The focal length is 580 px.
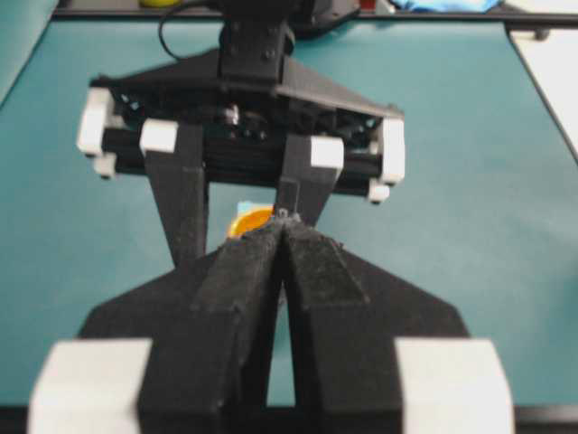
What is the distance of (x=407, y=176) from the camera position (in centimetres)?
57.4

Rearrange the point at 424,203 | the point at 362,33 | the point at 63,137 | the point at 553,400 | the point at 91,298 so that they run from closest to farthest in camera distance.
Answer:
the point at 553,400 → the point at 91,298 → the point at 424,203 → the point at 63,137 → the point at 362,33

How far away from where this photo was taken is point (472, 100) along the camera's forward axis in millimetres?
678

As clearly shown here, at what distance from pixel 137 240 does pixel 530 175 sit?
1.277ft

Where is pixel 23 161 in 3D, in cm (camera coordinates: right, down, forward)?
(-26.3, -5.3, 58.9)

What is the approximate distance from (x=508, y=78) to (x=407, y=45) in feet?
0.47

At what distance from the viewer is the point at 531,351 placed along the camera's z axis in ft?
1.40

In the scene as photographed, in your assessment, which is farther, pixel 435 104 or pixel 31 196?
pixel 435 104

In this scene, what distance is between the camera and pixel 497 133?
631 millimetres

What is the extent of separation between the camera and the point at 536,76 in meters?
0.72

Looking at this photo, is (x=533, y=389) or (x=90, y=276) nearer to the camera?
(x=533, y=389)

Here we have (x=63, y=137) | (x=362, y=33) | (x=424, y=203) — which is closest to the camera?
(x=424, y=203)

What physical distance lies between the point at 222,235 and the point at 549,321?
27.6 cm

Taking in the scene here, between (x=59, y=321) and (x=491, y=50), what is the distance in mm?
639

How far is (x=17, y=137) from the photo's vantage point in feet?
2.03

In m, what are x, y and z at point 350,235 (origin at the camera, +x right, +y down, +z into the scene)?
(0.065, 0.020, 0.514)

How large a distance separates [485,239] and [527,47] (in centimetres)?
40.2

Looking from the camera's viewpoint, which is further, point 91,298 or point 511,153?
point 511,153

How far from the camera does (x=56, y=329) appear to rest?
1.438ft

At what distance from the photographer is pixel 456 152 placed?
1.983 feet

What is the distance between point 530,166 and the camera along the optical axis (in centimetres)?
58.9

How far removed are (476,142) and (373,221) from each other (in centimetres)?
17.7

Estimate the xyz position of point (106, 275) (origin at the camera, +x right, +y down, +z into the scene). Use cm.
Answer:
(-14.3, 5.2, 47.7)
